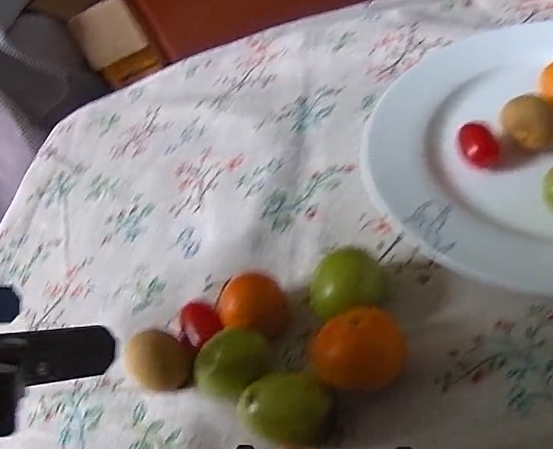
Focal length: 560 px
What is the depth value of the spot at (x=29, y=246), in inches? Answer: The camera is 15.0in from the spot at (x=29, y=246).
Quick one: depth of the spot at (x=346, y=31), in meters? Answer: I'd say 0.390m.
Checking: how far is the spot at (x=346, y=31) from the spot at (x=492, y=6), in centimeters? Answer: Looks like 10.6cm.
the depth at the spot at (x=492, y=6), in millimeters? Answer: Somewhere near 363mm.
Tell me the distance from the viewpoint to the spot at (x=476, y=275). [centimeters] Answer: I'd say 20.2cm.
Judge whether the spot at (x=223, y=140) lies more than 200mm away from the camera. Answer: Yes.
